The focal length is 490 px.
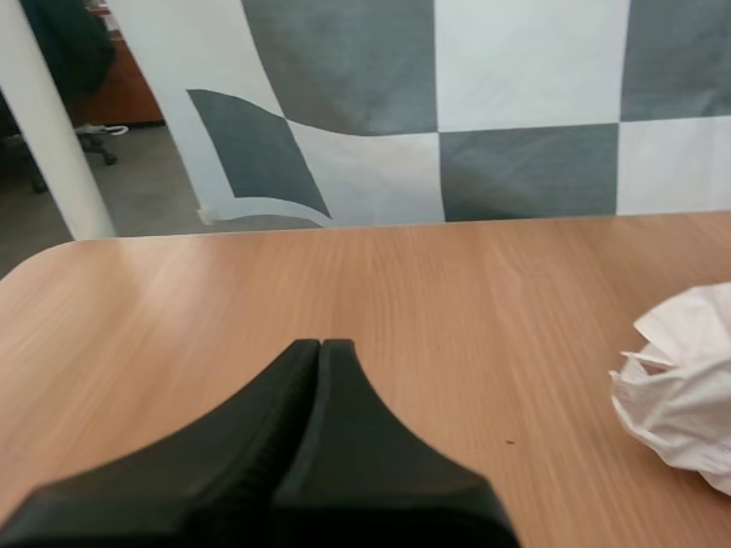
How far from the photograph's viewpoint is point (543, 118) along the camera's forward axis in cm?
41.1

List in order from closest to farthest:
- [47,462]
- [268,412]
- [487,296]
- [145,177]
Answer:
[268,412]
[47,462]
[487,296]
[145,177]

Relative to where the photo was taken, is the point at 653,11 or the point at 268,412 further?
the point at 653,11

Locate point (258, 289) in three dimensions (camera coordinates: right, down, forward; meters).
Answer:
(-0.083, 0.012, 0.382)

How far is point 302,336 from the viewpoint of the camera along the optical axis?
333 millimetres

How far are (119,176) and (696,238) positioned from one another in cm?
240.1

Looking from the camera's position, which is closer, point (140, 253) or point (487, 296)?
point (487, 296)

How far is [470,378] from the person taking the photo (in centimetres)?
28.7

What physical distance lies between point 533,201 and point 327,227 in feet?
0.643

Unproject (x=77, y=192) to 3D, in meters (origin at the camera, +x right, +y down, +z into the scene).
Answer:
(-0.273, -0.077, 0.469)

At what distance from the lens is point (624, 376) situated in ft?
0.660

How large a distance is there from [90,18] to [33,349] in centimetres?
260.8

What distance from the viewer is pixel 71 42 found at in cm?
228.1

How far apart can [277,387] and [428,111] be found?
0.364 metres

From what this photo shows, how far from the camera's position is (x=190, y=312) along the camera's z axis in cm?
36.7

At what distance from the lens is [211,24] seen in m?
0.400

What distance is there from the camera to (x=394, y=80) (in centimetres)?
40.9

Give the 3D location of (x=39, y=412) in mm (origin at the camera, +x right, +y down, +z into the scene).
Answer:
(-195, 83, 298)

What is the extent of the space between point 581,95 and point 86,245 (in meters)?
0.466

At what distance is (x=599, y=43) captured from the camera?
389mm

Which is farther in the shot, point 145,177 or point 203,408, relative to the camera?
point 145,177

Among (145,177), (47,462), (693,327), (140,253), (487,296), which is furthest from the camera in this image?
(145,177)

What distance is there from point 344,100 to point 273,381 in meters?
0.360
